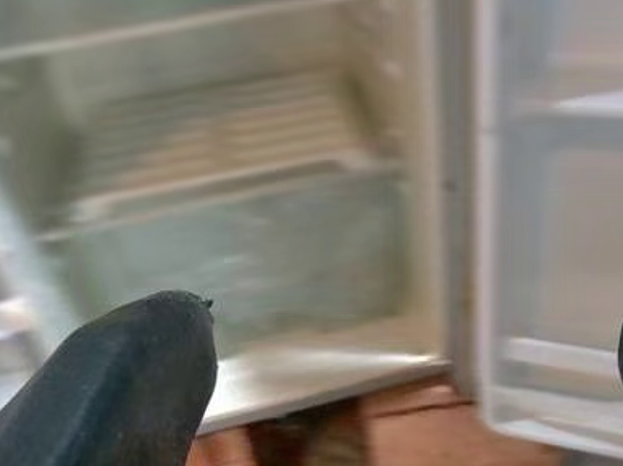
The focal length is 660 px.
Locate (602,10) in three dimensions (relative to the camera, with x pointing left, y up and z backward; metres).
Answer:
(-0.180, 0.138, -0.401)

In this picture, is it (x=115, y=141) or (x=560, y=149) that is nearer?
(x=560, y=149)

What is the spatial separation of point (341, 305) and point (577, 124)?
1.423 feet

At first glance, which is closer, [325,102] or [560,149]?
[560,149]

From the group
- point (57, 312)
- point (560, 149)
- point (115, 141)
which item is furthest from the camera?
point (115, 141)

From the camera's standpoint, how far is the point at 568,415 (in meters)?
0.584

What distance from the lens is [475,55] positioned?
490mm

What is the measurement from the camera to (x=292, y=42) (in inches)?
34.99

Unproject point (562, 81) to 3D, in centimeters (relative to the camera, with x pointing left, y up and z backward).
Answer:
(-16.4, 9.9, -42.4)

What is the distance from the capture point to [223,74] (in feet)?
2.932

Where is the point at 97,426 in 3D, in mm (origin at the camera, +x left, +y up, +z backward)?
(21, -19, -66)

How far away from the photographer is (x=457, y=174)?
56.4 cm

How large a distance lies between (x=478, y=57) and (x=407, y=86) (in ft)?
0.608

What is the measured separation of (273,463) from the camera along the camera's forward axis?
2.916ft

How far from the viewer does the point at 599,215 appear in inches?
18.74

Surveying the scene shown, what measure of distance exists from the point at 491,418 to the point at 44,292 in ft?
1.456

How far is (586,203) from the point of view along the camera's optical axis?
473mm

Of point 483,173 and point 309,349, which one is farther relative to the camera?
point 309,349

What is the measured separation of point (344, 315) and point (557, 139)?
0.429 metres

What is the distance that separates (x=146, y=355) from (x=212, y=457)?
2.552ft

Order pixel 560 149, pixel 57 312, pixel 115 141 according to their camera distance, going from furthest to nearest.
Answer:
pixel 115 141 > pixel 57 312 > pixel 560 149

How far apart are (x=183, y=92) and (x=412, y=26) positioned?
384 mm

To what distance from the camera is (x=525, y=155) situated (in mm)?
460
